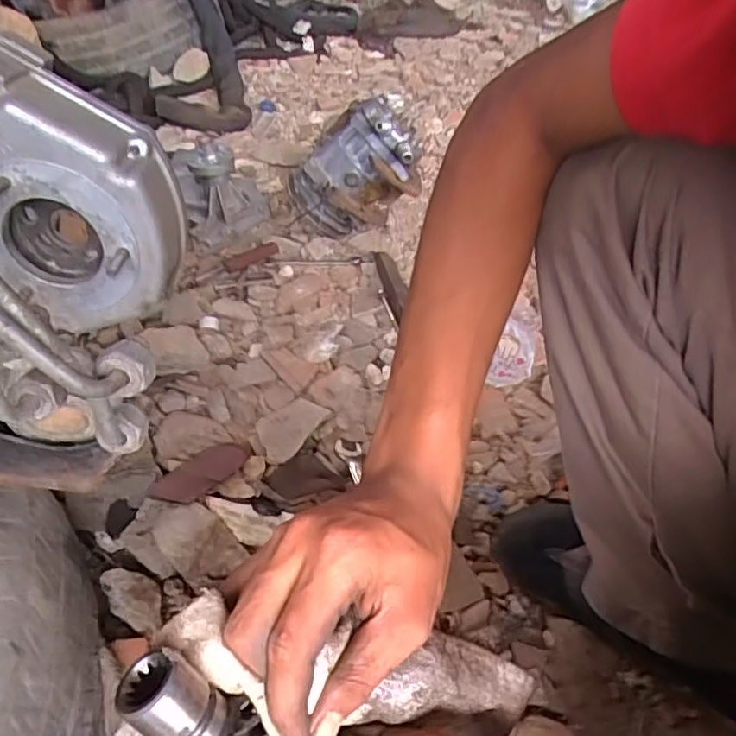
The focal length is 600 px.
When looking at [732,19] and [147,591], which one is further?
[147,591]

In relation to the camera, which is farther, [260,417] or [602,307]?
[260,417]

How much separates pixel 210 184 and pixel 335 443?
18.85 inches

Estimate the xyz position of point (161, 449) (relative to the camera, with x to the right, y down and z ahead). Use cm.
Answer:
(-22.9, 9.0, 66.0)

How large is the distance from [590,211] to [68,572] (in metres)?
0.455

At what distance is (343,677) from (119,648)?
330 millimetres

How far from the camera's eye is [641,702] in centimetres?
52.3

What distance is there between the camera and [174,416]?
0.697 m

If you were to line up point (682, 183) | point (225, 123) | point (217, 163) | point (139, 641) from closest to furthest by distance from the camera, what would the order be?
point (682, 183)
point (139, 641)
point (217, 163)
point (225, 123)

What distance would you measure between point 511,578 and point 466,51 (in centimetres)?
149.2

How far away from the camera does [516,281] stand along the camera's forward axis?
35.0cm

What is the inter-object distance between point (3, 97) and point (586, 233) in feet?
1.203

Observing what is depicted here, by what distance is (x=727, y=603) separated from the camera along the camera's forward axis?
415 millimetres

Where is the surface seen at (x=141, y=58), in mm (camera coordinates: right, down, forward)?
(-485, -662, 1275)

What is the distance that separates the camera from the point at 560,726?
486 mm

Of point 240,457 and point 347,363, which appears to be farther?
point 347,363

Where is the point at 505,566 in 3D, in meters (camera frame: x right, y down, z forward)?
(0.135, 0.195, 0.585)

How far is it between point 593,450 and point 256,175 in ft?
2.878

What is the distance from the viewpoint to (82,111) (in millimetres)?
412

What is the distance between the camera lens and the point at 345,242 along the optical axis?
3.145 feet

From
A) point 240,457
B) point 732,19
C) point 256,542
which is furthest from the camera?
point 240,457

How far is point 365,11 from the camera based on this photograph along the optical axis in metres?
1.803

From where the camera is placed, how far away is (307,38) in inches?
61.54
